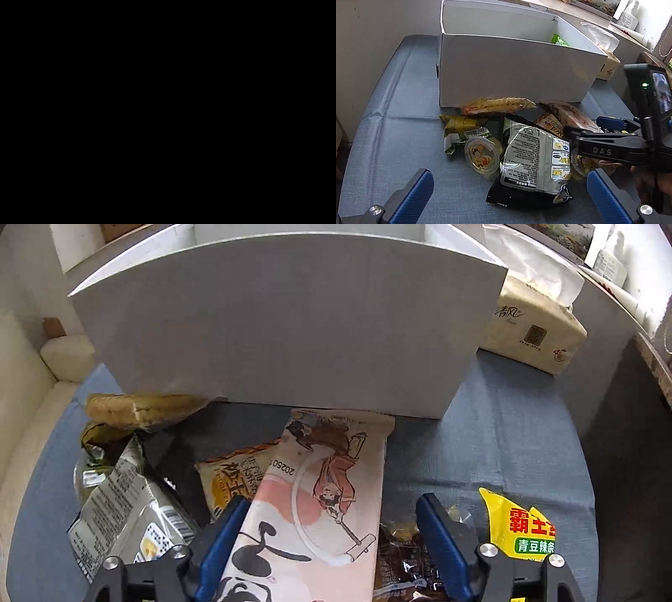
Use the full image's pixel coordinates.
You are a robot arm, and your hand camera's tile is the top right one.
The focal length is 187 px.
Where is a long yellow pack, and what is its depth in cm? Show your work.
Location: (498, 106)
Opposite edges: (461, 108), (534, 102)
Span in pixels = √((534 − 461)² + (108 − 102)²) = 73 px
Real span ≈ 9.4 cm
Distance = focal length × real span ÷ span in pixels = 187 × 9.4 ÷ 73 = 24.1 cm
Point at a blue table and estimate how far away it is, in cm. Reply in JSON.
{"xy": [399, 148], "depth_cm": 20.7}
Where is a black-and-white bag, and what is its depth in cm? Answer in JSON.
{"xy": [533, 163], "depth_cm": 20.4}
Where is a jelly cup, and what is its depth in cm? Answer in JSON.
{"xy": [482, 156], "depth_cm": 21.3}
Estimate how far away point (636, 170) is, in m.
0.166
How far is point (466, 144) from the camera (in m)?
0.218
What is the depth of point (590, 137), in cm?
21.1
